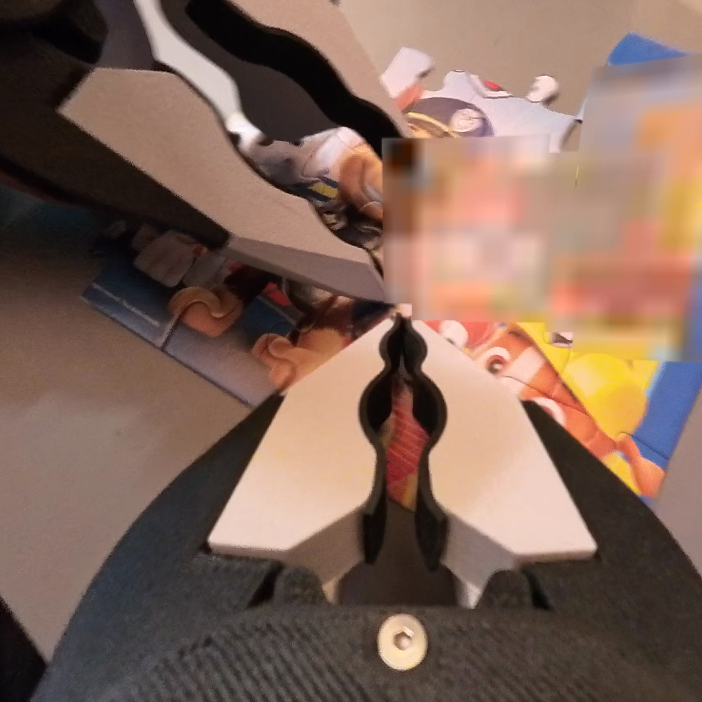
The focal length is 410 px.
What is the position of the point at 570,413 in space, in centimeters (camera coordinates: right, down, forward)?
(7.9, 2.2, 13.7)

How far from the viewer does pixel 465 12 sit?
0.645 ft

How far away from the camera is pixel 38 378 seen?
17.4 centimetres

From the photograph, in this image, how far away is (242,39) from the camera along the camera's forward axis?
12.3 centimetres

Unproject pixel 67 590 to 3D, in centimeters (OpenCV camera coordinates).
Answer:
(-9.1, 7.9, 14.9)

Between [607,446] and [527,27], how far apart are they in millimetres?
195

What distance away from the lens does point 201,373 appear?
16.4cm

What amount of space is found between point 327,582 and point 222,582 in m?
0.019

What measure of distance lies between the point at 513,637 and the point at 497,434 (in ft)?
0.130

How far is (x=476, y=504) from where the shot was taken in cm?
6.8

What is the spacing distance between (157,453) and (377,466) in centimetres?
11.0

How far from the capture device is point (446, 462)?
0.077 meters

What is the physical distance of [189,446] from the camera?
15.7 cm

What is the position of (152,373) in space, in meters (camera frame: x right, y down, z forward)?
(-0.073, 0.009, 0.167)

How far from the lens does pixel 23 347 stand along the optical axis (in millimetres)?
179

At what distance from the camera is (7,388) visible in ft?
0.573
